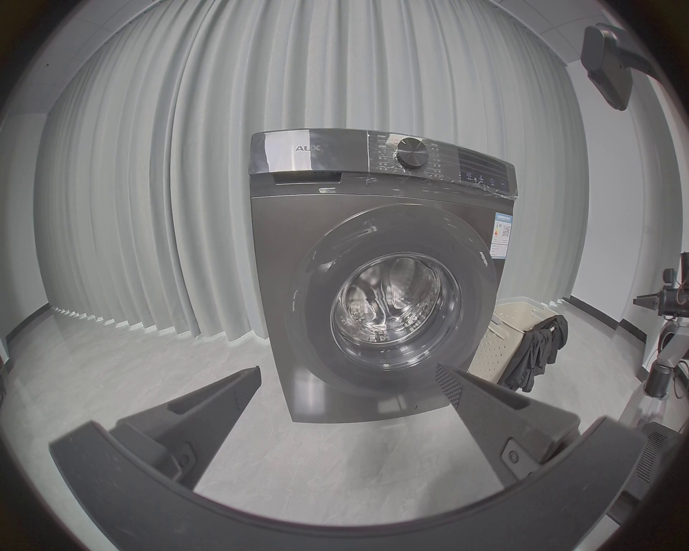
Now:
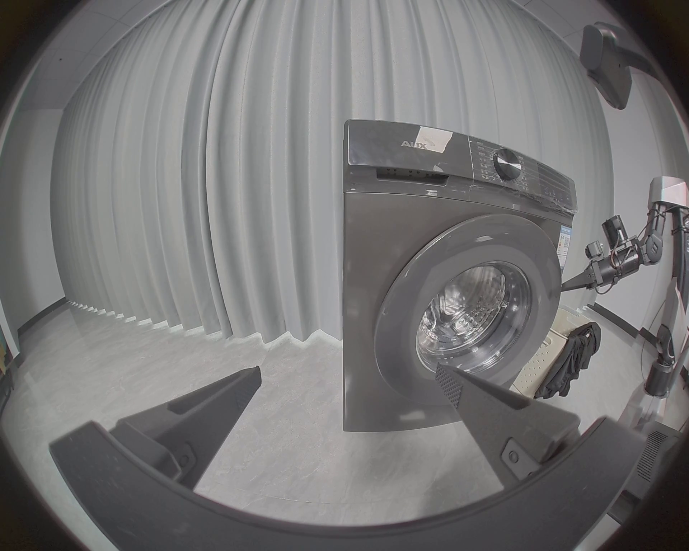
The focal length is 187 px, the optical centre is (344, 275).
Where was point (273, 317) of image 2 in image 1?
[236, 316]
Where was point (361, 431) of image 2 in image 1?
[310, 422]
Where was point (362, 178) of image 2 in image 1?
[262, 184]
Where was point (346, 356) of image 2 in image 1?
[273, 345]
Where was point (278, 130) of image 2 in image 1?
[234, 137]
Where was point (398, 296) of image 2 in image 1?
[299, 288]
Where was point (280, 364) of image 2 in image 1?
[242, 360]
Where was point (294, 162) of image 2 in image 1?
[248, 167]
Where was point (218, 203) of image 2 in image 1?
[182, 208]
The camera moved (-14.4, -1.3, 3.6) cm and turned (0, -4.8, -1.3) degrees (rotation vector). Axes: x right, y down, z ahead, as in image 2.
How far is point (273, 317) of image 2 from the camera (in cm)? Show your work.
In image 1: (236, 316)
Lens distortion: too large to triangulate
Depth by eye ≈ 96.2 cm
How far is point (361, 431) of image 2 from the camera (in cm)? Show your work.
In image 1: (310, 422)
Lens distortion: too large to triangulate
Depth by eye ≈ 51.1 cm
